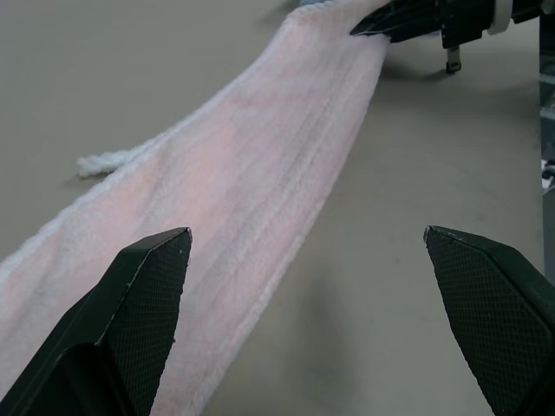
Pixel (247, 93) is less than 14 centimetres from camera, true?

Nope

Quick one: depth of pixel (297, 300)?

About 14.8 centimetres

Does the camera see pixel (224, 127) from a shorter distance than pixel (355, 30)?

Yep

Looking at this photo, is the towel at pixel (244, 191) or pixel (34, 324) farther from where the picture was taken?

The towel at pixel (244, 191)

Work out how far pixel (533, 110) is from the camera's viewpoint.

About 25.9 centimetres

